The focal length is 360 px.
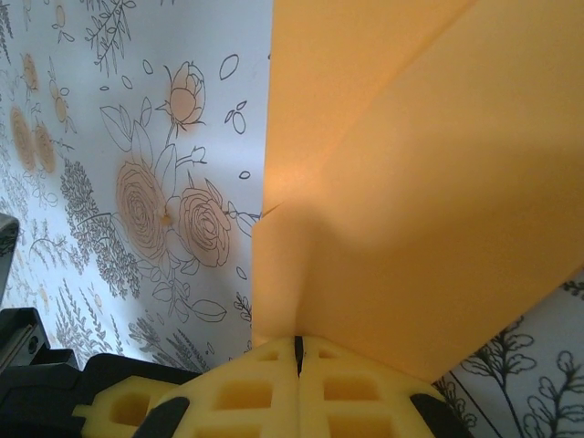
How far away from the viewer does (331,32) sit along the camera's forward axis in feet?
0.225

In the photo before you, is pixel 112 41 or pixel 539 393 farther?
pixel 112 41

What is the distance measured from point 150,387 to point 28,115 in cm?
18.2

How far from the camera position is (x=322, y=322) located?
8.5 cm

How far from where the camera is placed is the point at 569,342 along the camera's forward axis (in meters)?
0.055

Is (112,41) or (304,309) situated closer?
(304,309)

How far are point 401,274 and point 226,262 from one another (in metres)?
0.058

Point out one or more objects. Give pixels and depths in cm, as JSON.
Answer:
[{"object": "paper", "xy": [411, 182], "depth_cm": 6.3}]

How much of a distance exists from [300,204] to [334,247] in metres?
0.013

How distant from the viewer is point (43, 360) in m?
0.134

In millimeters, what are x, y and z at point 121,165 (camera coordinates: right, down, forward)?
(-69, -21, 141)

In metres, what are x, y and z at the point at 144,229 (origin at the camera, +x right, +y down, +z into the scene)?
(-0.060, 0.004, 0.141)

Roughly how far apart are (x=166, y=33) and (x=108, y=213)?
9.1 cm

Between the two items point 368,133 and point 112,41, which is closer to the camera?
point 368,133

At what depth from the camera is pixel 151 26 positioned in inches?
4.21

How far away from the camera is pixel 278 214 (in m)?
0.086

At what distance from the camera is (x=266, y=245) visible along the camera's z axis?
0.298 ft

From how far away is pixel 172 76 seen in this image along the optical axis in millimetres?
106
